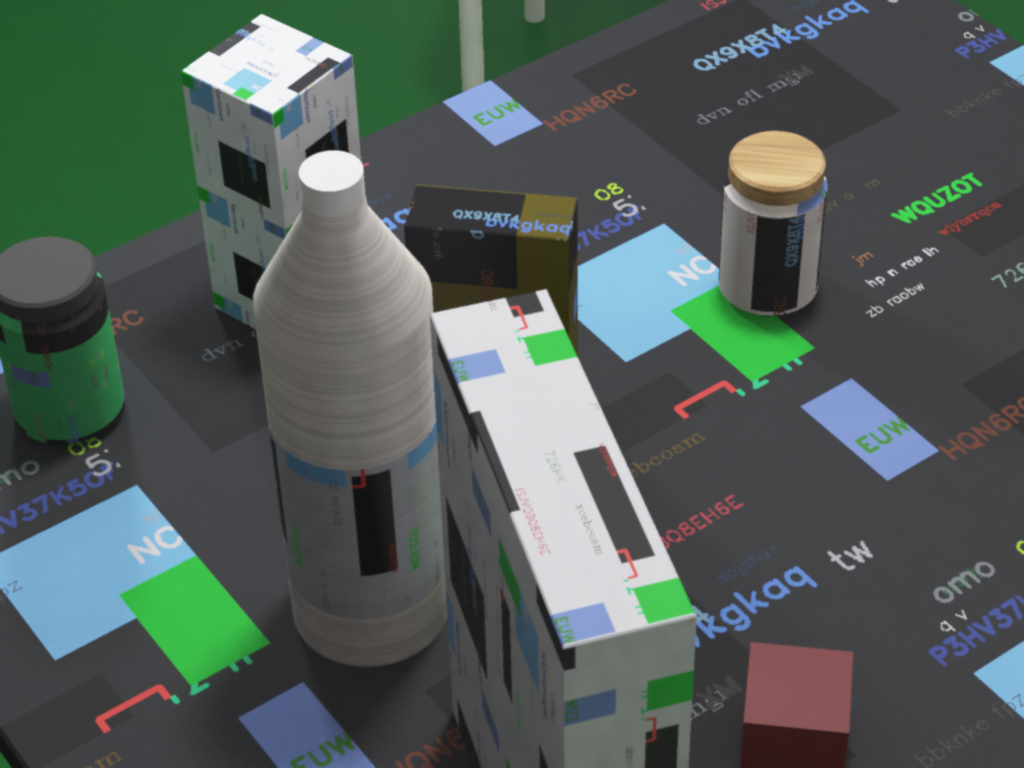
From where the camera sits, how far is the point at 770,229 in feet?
4.664

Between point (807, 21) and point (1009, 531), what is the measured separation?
0.509 meters

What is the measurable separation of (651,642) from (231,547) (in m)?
0.470

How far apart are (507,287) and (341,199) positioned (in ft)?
0.776

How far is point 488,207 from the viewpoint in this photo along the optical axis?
1.301 meters

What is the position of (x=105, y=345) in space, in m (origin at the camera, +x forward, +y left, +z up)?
(1.374, 0.239, 0.023)

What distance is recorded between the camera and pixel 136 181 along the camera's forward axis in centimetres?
305.4

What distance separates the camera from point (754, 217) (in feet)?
4.656

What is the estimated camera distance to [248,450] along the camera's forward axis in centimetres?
140.1

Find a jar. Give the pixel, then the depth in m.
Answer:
(58, 342), 1.344 m

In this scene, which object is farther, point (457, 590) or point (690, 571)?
point (690, 571)

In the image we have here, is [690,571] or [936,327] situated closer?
[690,571]

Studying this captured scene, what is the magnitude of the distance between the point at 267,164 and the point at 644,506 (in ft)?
1.567

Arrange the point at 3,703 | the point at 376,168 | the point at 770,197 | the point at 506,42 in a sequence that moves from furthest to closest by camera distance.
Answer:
1. the point at 506,42
2. the point at 376,168
3. the point at 770,197
4. the point at 3,703

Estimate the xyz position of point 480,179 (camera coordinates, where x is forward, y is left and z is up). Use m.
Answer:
(1.582, 0.021, 0.138)

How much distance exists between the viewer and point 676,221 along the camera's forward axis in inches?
60.89

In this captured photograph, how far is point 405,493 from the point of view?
1197 mm

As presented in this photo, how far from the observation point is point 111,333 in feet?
4.534
